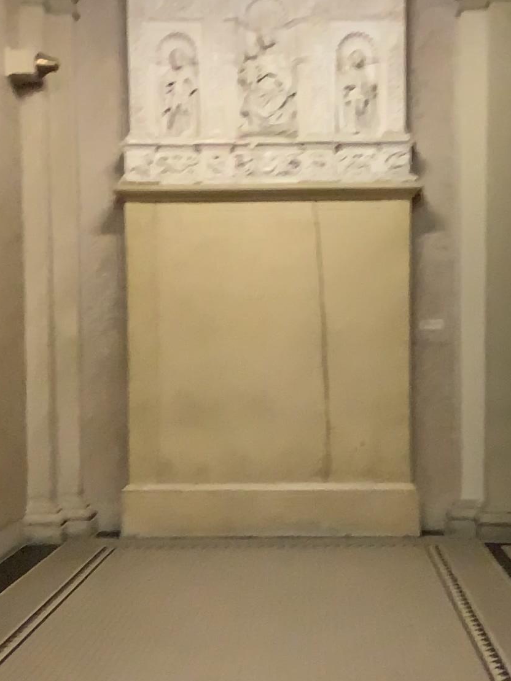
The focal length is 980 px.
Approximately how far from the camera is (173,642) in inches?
186

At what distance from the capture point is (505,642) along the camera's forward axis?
4.55 m

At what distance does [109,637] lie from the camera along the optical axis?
4806mm

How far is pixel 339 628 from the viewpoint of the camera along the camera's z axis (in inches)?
193
